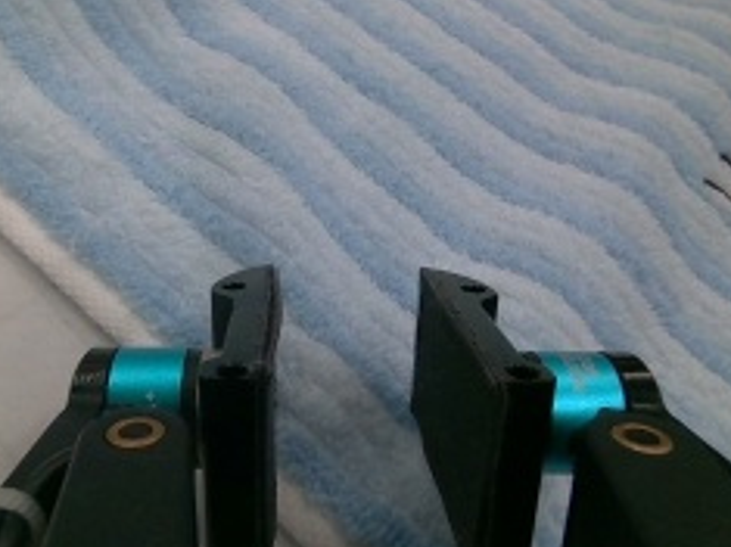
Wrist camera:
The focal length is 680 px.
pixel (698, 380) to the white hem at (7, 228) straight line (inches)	5
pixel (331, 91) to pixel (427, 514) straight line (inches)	4
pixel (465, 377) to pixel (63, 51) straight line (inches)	4
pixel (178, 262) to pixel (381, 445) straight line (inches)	2
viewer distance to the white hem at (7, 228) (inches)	4
